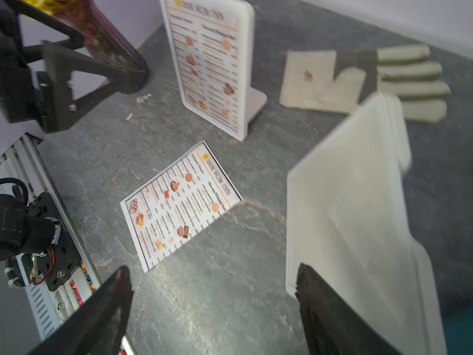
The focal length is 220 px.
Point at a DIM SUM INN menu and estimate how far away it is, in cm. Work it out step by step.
Position in the image: (173, 207)
Opposite edges: (133, 238), (223, 169)
Span in pixels = sqrt((223 - 133)^2 + (238 - 169)^2) = 113 px
Actual span: about 20.7 cm
Distance from the camera = focal length * actual span / span in pixels = 220 * 20.7 / 113 = 40.3 cm
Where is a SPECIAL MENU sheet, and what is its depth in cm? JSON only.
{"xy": [203, 27], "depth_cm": 30.3}
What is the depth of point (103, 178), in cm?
47.4
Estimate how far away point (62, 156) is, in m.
0.533
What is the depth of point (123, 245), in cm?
40.2
